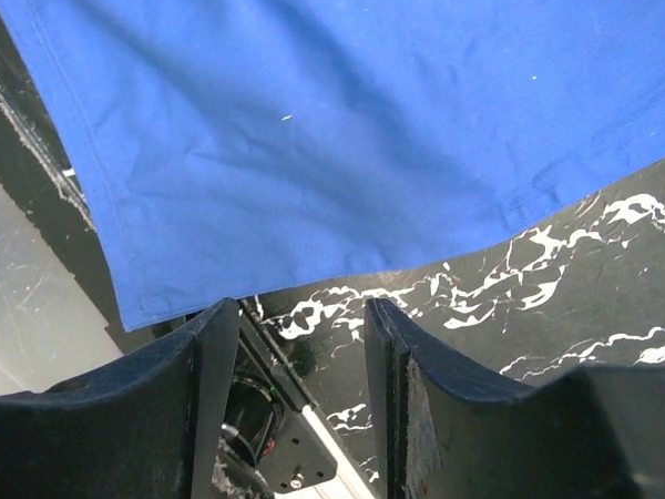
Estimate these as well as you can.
Input: Which is the more faraway one, the spot at (193, 486) or the spot at (155, 131)?
A) the spot at (193, 486)
B) the spot at (155, 131)
Output: B
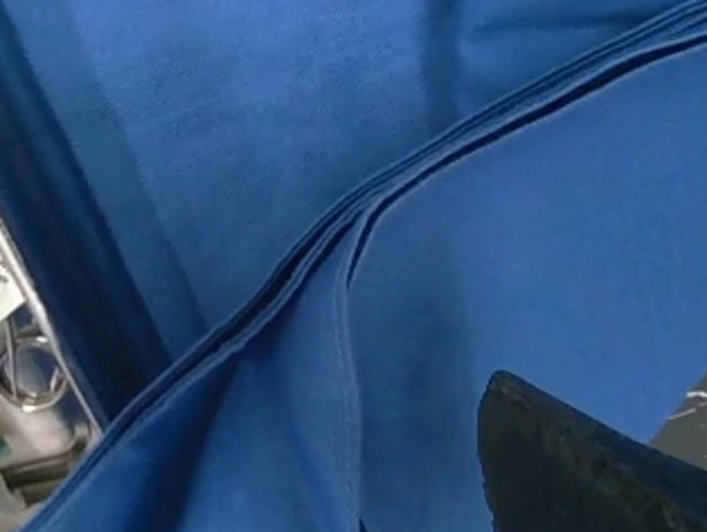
Input: Which is the more faraway one, the spot at (179, 77) or the spot at (210, 357)?
A) the spot at (179, 77)
B) the spot at (210, 357)
Output: A
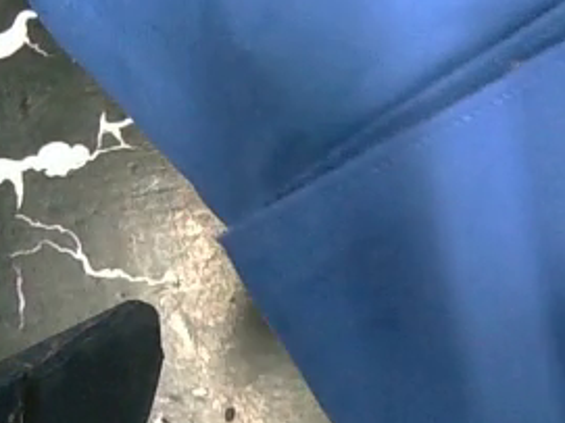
Input: Which is the more faraway one, the spot at (534, 94) or the spot at (115, 148)?
A) the spot at (115, 148)
B) the spot at (534, 94)
Output: A
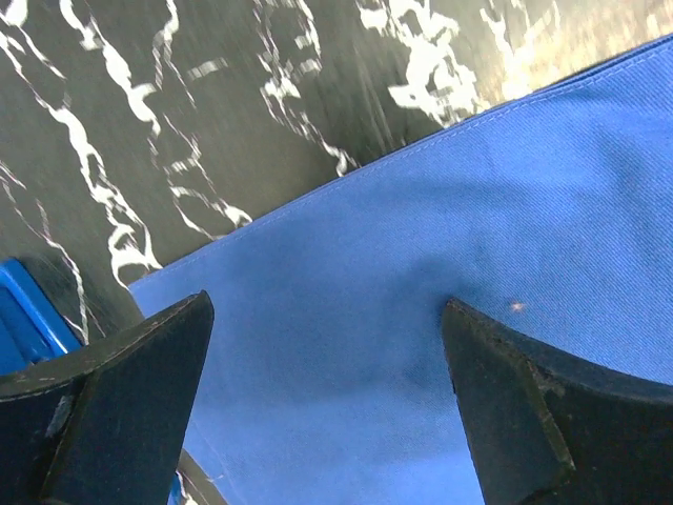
Input: Which is the more faraway one, the spot at (492, 187) or the spot at (538, 449)?
A) the spot at (538, 449)
B) the spot at (492, 187)
Output: B
